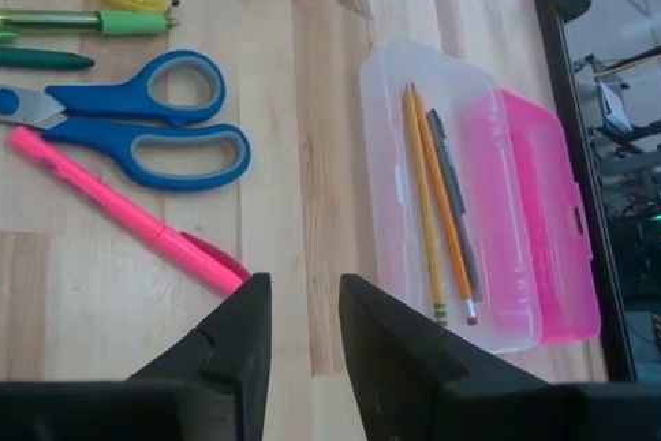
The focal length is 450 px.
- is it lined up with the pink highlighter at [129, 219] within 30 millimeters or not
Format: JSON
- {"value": false}
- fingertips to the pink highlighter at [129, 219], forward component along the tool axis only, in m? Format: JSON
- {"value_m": 0.092}
